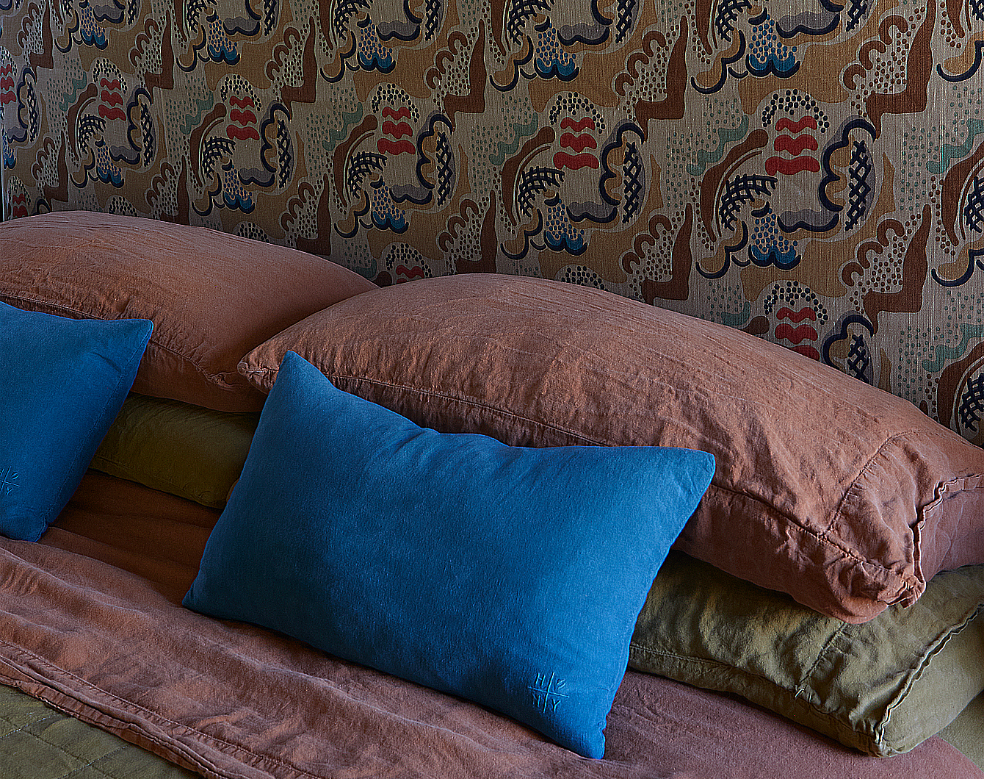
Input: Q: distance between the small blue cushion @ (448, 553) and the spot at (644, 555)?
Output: Just about 0.20 m.
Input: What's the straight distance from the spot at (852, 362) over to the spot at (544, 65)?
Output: Around 0.60 m, point to point.
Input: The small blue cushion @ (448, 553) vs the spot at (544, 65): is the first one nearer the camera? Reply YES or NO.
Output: YES.
